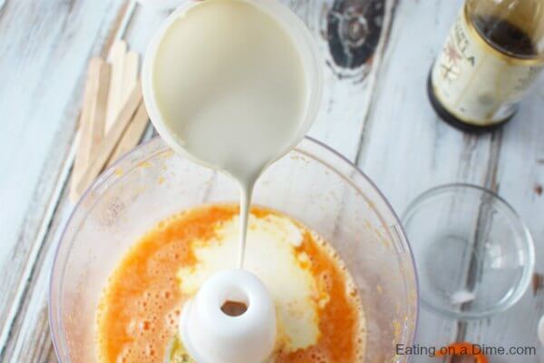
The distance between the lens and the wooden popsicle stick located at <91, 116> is 704 millimetres.
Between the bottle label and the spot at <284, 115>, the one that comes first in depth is the spot at <284, 115>.
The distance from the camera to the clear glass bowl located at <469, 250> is 691 millimetres.
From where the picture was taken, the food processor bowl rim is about 646 millimetres away.
